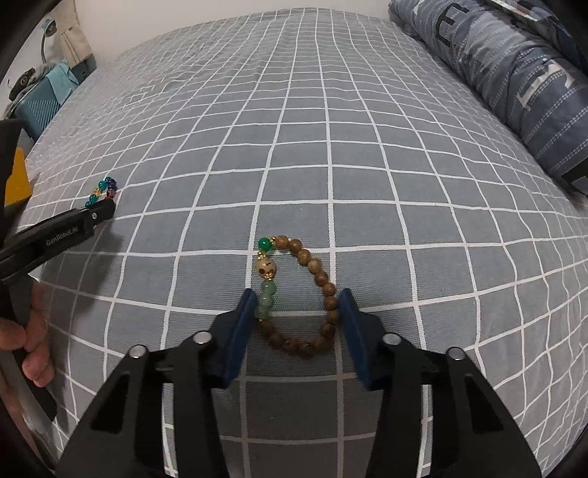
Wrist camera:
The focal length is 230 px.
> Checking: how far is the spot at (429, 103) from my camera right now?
Close to 26.1 centimetres.
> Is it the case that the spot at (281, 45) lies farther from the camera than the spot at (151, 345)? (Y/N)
Y
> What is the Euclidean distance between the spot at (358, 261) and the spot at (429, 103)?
Straight line: 30.7 centimetres.
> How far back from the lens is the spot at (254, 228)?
I'd estimate 14.3 centimetres.
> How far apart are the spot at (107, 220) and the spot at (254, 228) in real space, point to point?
~14.7 centimetres
